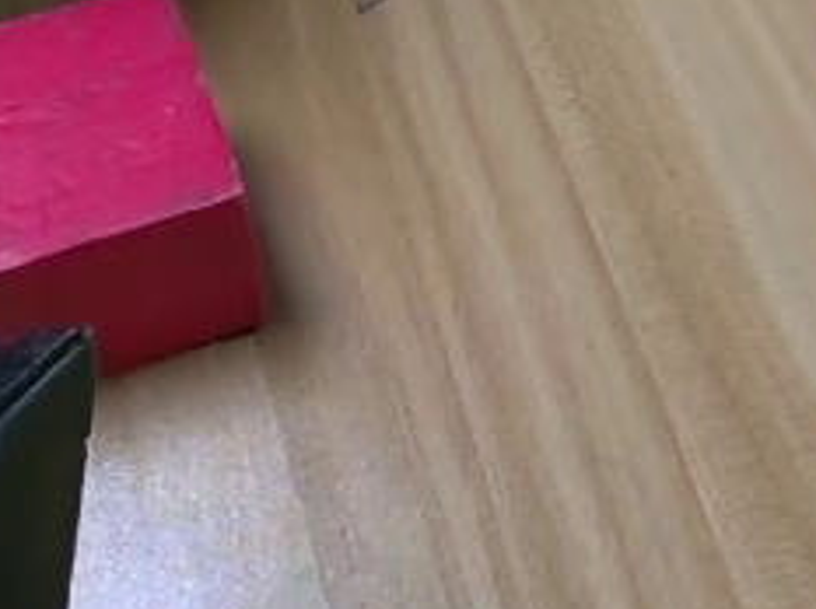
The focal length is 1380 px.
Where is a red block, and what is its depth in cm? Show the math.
Location: (68, 127)
Opposite edges: (38, 14), (138, 364)
Apparent size = √((138 − 38)² + (364 − 14)²) = 364 px
Actual size ≈ 5.3 cm
Depth = focal length × actual size / apparent size = 1380 × 5.3 / 364 = 20.1 cm
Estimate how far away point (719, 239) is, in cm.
22.3
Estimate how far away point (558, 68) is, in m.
0.24
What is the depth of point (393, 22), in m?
0.24
